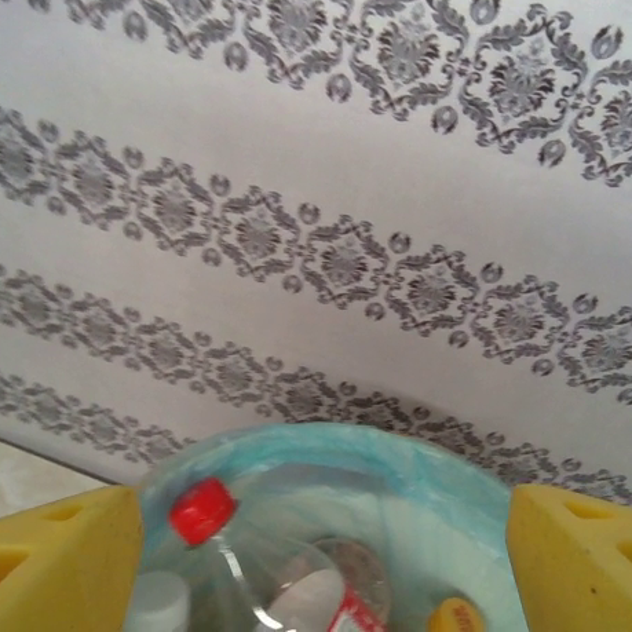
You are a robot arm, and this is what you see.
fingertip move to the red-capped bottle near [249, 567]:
1.4 in to the left / 6.4 in down / 4.6 in forward
